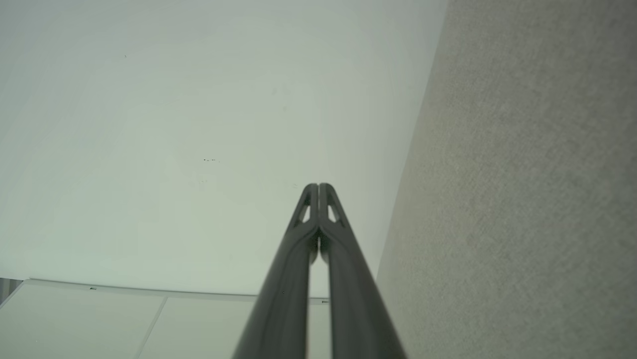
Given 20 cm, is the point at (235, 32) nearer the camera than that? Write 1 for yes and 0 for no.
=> 0
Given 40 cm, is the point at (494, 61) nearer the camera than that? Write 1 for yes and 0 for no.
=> 1
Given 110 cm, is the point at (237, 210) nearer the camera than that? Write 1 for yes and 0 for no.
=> 1
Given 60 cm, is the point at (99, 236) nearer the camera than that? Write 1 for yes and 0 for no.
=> 0
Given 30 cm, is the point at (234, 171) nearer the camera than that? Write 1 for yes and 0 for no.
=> 0
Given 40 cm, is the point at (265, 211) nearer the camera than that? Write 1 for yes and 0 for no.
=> 0
